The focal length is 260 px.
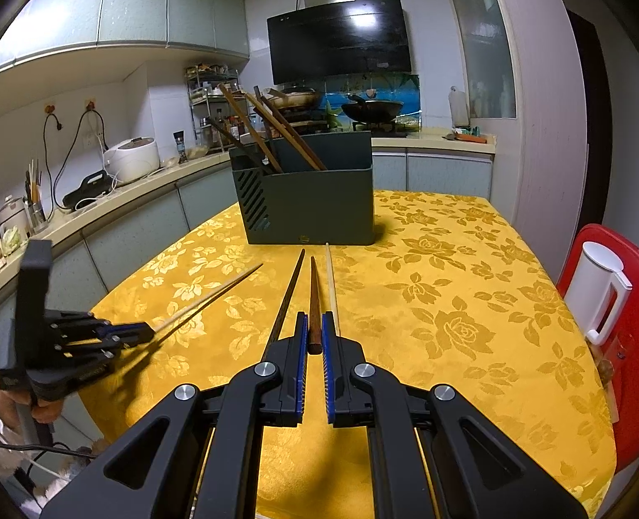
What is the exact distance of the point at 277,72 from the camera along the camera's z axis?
4.168 feet

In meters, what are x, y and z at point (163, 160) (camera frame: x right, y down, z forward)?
(-0.827, -0.525, 1.104)

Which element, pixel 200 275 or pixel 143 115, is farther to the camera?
pixel 143 115

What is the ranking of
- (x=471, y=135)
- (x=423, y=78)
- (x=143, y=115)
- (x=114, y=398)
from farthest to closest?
(x=423, y=78), (x=143, y=115), (x=471, y=135), (x=114, y=398)

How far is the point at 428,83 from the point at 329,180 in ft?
4.577

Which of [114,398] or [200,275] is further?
[200,275]

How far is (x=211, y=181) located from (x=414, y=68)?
131.5 centimetres

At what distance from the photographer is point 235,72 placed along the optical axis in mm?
1364

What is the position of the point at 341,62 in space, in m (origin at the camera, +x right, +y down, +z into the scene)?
(0.131, -1.127, 1.148)

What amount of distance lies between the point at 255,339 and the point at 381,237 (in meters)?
0.252

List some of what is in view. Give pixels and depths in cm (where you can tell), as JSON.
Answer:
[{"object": "black chopstick", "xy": [288, 297]}, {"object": "yellow tablecloth", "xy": [462, 318], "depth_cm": 22.2}, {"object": "dark brown chopstick", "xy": [315, 302]}, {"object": "kitchen counter", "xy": [125, 197], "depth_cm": 62.3}, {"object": "holder", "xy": [313, 202], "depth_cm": 35.8}, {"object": "pale chopstick", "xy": [332, 285], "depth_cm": 29.9}]

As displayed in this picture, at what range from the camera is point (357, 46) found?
1.067m

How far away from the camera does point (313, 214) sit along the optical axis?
1.210 feet

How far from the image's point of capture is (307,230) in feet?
1.265

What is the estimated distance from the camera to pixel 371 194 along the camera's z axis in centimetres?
33.8

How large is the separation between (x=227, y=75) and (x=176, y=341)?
174.4 cm

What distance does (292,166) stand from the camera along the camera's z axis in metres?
0.375

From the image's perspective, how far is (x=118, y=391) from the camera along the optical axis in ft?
0.544
